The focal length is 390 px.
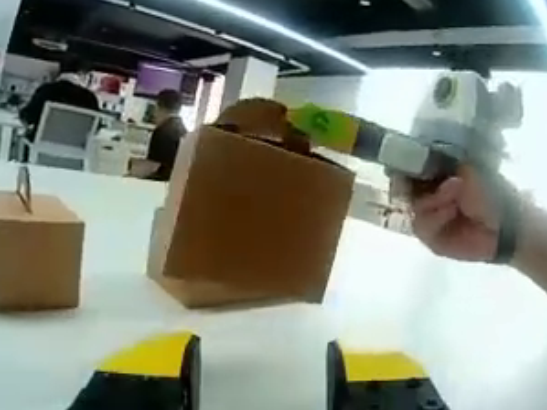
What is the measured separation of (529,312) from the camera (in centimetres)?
52.5

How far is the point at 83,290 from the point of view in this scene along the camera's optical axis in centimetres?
35.2

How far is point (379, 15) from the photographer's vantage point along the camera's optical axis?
3799mm

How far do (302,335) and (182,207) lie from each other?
9.17 inches

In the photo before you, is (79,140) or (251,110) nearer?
(251,110)

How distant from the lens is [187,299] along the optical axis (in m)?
0.379

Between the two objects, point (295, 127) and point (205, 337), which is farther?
point (205, 337)

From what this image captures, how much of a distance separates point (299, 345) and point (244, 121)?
0.219 m

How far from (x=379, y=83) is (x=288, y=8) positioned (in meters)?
1.809

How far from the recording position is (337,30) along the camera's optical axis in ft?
14.694

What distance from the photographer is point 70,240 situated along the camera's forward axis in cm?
29.1

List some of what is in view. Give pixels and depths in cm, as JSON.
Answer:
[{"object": "small brown paper box", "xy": [26, 249], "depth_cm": 26.2}]

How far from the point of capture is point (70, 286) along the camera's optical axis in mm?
301

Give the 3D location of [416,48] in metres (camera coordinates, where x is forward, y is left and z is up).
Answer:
(4.370, -1.837, 1.927)

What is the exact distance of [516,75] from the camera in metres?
3.884

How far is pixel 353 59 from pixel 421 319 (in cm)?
506.5

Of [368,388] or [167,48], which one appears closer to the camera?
[368,388]

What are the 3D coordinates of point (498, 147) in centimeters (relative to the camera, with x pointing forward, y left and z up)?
(27.2, -18.3, 4.2)
